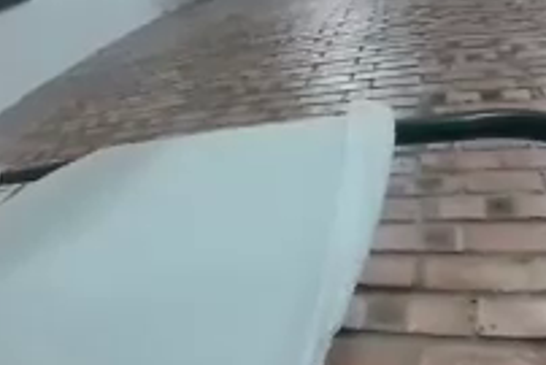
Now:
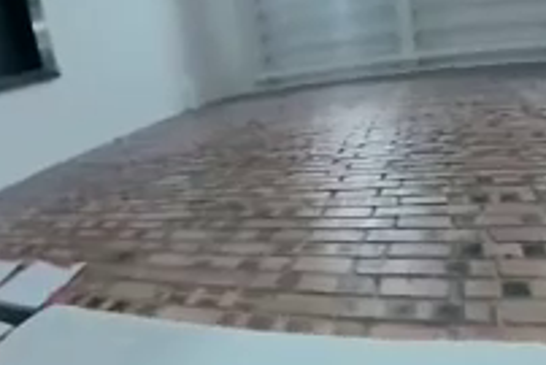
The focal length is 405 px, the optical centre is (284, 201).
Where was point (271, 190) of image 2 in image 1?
[257, 71]
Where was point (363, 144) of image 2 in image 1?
[342, 24]
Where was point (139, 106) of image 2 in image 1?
[117, 15]
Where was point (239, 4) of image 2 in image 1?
out of view
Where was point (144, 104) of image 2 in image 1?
[122, 12]
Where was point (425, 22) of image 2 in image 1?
out of view
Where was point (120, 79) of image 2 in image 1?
out of view
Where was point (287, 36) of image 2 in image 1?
out of view
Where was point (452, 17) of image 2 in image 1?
out of view
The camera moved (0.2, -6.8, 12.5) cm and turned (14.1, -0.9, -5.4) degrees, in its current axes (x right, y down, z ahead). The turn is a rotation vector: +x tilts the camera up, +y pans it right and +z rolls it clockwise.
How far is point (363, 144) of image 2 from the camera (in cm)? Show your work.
Match in image 1: (342, 24)
Lens distortion: too large to triangulate
Depth by eye ≈ 149.0 cm
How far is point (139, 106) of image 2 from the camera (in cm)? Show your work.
Match in image 1: (117, 15)
Lens distortion: too large to triangulate
Depth by eye ≈ 314.0 cm
